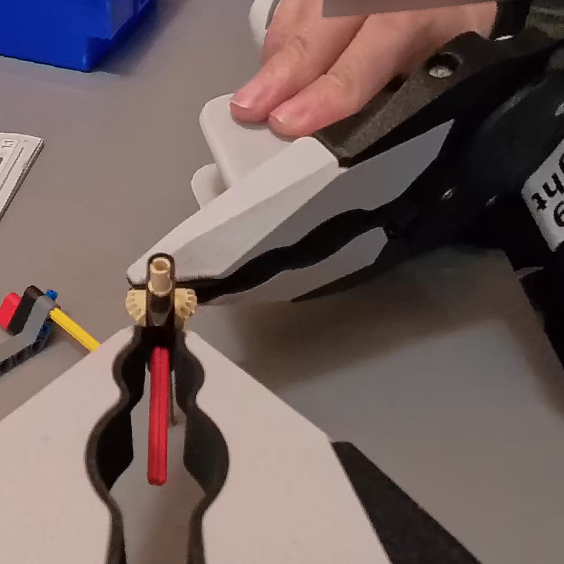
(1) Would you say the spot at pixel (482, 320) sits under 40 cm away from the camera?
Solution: Yes
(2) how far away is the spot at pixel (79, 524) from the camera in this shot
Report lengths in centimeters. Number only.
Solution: 7.0
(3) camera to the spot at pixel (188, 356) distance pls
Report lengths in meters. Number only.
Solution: 0.120
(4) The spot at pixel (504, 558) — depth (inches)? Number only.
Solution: 7.7
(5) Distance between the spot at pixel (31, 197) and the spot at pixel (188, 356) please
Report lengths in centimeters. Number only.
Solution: 22.0
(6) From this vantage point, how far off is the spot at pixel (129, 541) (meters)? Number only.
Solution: 0.163
